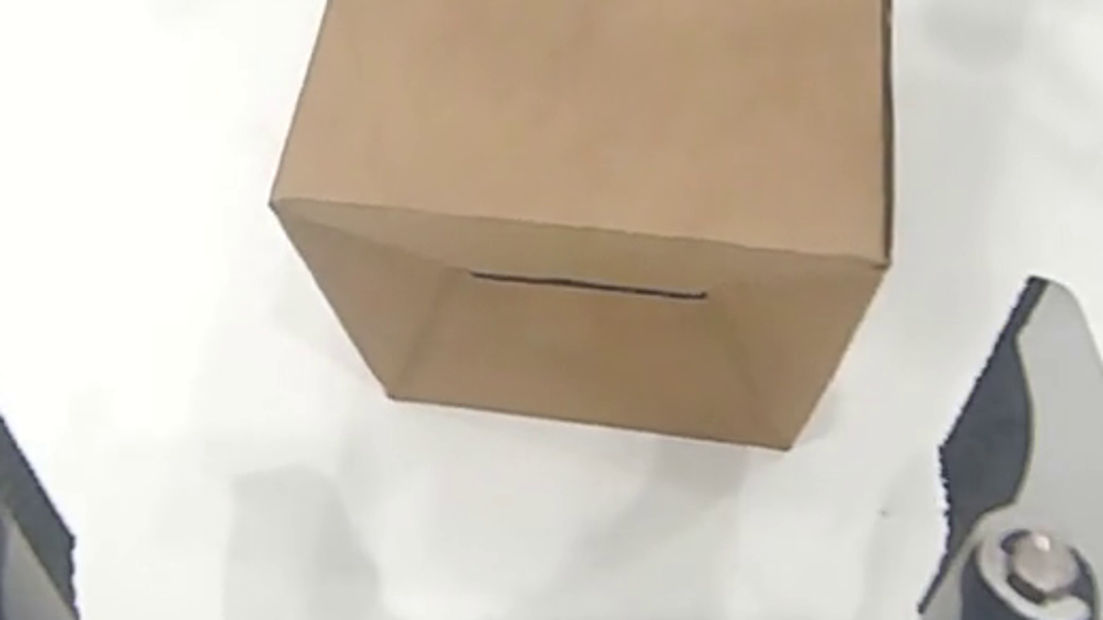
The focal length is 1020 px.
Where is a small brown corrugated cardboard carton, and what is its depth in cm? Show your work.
Position in the image: (584, 173)
Endpoints: (311, 66), (887, 95)
Apparent size = √((887 - 311)² + (95 - 66)²) = 577 px
Physical size ≈ 8.2 cm
Depth = focal length × physical size / apparent size = 1020 × 8.2 / 577 = 14.5 cm
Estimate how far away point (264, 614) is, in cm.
18.9
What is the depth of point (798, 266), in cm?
13.3
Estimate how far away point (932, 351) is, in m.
0.202
